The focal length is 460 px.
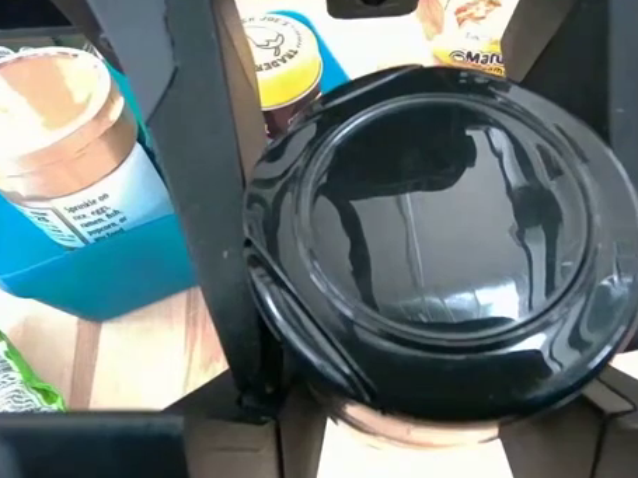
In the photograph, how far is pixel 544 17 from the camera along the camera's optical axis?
7.7 cm

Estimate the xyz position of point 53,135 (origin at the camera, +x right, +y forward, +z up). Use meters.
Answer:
(-0.090, 0.166, 0.036)

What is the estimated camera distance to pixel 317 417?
8.3cm

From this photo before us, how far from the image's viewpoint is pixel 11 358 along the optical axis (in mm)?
216

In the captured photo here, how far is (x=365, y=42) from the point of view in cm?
36.3

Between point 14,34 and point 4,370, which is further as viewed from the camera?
point 14,34

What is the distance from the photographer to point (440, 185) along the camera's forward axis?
0.051 metres

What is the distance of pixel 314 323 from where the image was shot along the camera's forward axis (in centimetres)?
5.3

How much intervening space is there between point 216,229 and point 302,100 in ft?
0.460

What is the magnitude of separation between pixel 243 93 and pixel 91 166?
129 millimetres

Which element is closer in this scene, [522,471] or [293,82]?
[522,471]

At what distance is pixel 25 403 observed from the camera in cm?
19.5

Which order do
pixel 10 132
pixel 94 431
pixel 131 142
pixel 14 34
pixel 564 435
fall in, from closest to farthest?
pixel 94 431, pixel 564 435, pixel 10 132, pixel 131 142, pixel 14 34

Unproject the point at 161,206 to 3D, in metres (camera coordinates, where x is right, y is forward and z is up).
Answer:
(-0.071, 0.217, 0.015)

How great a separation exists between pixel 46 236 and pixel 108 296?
39 mm

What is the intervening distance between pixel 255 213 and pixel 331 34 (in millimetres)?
356

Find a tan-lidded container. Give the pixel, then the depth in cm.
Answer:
(55, 145), 16.5 cm

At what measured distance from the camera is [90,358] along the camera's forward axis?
24.1 cm
